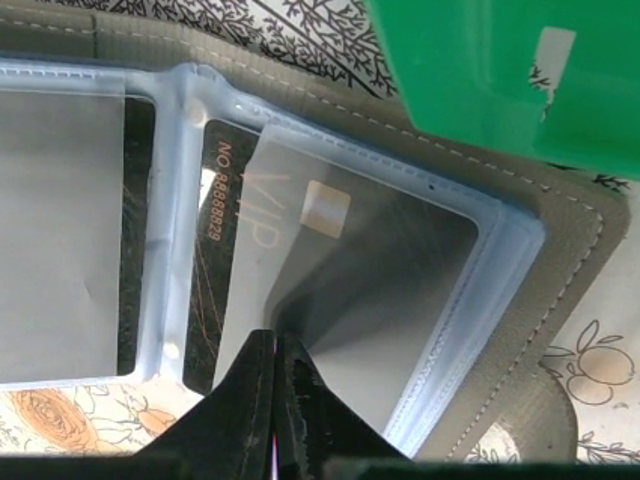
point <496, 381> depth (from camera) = 13.1 cm
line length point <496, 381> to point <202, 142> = 7.5 cm
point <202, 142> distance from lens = 12.5 cm
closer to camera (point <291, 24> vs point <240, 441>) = Point <240, 441>
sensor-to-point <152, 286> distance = 14.8 cm
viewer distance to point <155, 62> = 12.1 cm
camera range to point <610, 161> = 7.3 cm
